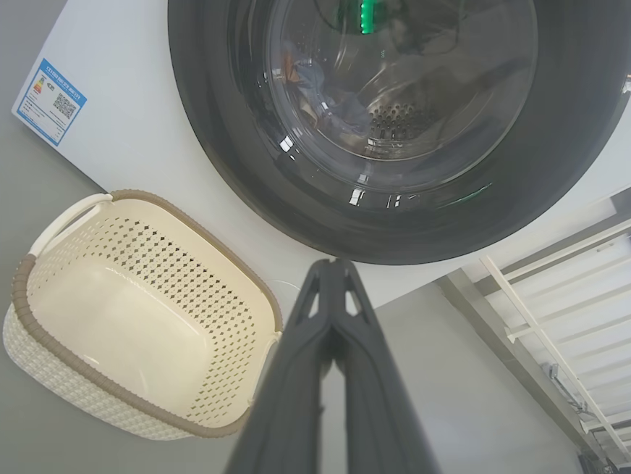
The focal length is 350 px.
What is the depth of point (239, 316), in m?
0.55
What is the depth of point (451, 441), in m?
1.01
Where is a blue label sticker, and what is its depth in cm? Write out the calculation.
Location: (51, 105)
Edges: (29, 85), (72, 121)
Apparent span = sqrt((72 - 29)**2 + (121 - 85)**2) = 56 px
Physical span ~ 6.8 cm
Depth = focal length * physical span / apparent span = 350 * 6.8 / 56 = 42.5 cm
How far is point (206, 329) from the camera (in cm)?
56.4
